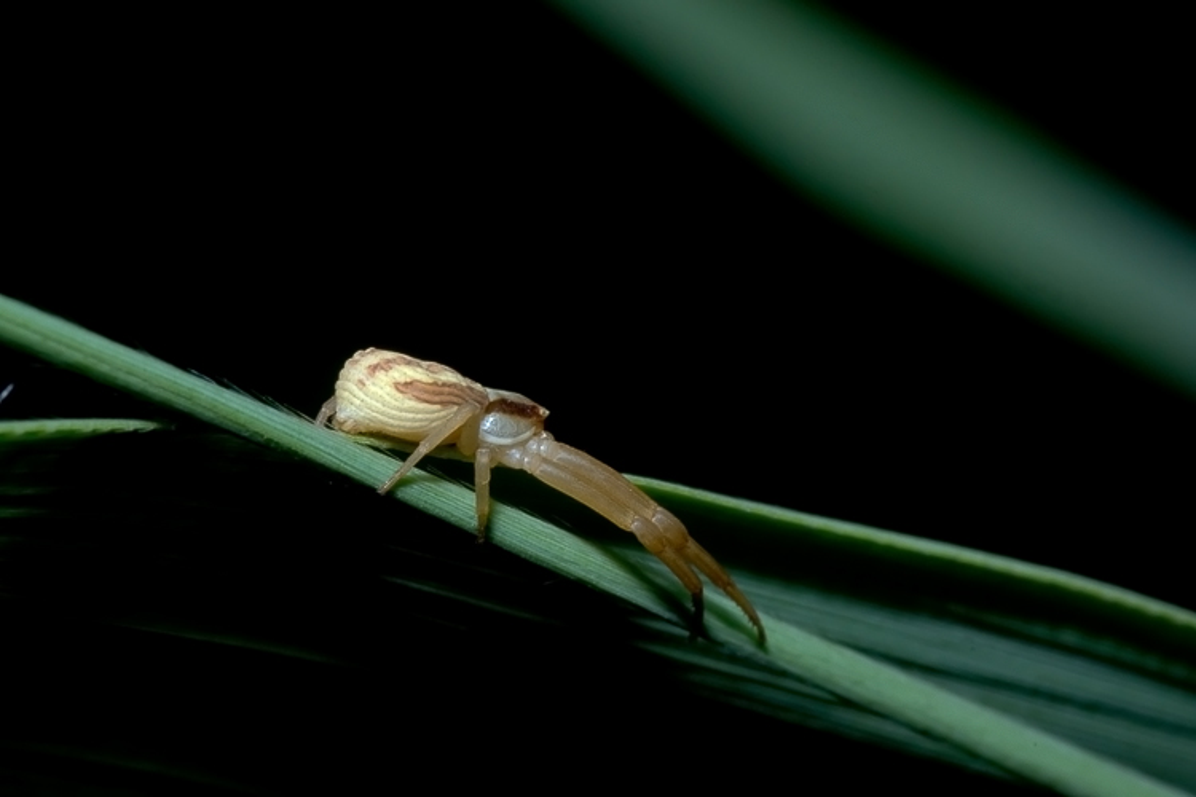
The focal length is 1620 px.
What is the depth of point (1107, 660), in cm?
3.4
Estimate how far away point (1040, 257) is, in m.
0.037
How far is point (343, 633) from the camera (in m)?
0.034
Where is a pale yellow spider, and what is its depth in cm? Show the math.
Location: (507, 442)
Edges: (342, 369), (763, 627)
Size in pixels = sqrt((763 - 342)^2 + (627 - 369)^2) = 494 px
True size ≈ 1.3 cm
Distance from the camera = focal length * true size / size in pixels = 1620 * 1.3 / 494 = 4.3 cm
